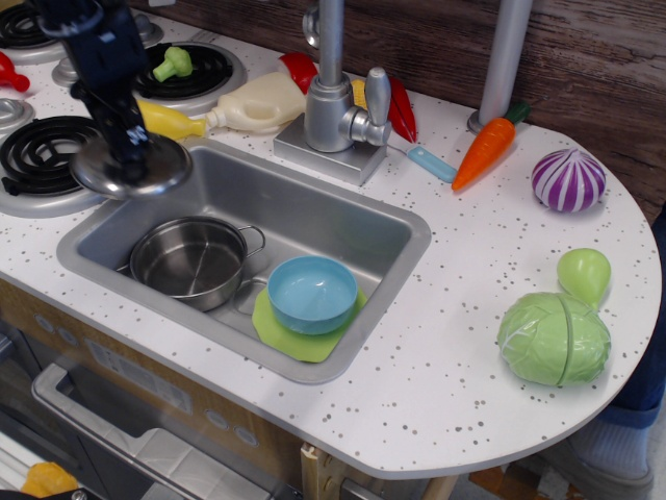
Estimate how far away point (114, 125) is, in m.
0.439
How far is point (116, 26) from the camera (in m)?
0.411
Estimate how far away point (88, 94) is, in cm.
45.7
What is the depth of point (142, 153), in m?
0.476
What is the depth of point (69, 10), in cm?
39.2
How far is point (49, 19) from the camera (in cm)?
39.3
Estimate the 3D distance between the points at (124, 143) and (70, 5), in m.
0.103
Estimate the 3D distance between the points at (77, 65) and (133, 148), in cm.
7.5
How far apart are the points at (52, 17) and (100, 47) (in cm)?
3.3
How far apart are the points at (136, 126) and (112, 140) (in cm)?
3.3
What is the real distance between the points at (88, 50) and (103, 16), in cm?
2.4
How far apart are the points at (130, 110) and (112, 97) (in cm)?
2.3
